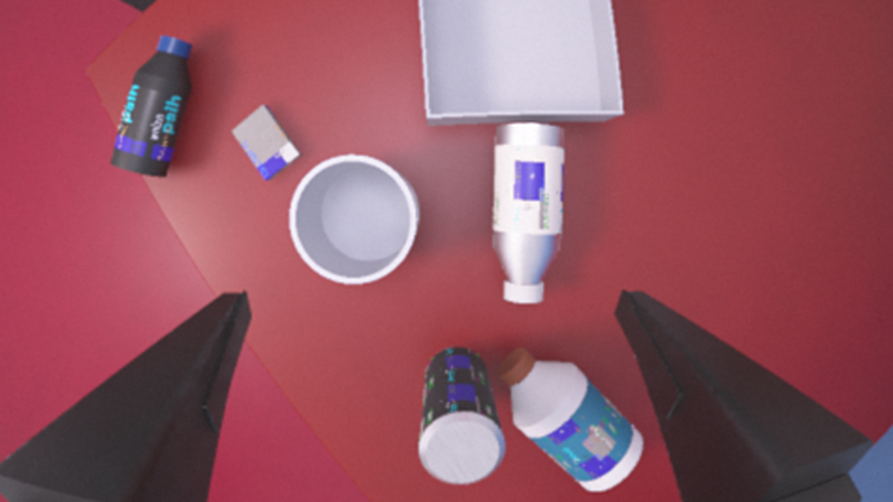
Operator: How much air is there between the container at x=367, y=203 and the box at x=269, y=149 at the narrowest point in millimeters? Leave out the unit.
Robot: 33
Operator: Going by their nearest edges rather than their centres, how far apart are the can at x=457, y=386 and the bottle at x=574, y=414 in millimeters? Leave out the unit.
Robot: 7
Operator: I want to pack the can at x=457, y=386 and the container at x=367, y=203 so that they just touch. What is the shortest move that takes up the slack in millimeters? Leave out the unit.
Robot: 87
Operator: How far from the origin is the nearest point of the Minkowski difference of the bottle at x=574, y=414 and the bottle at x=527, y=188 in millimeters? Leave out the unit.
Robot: 39
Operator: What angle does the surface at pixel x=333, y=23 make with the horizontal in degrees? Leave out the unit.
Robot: 0
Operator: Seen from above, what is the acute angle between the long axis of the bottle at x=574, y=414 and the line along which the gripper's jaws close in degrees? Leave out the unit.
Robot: 44
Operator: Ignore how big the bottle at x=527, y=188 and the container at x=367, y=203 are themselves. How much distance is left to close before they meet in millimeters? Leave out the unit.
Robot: 57
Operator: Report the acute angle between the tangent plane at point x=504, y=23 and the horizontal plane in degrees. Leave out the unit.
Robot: 0
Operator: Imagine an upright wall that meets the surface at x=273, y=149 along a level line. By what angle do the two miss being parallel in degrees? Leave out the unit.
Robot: 90
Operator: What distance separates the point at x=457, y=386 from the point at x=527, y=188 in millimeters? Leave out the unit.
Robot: 145
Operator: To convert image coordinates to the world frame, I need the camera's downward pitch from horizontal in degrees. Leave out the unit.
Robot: 83
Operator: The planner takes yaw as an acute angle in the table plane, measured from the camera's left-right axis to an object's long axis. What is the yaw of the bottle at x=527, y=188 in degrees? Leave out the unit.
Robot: 88
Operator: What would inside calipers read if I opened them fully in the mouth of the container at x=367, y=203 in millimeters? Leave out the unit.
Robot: 78
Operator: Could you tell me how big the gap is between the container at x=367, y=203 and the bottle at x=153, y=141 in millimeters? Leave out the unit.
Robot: 136
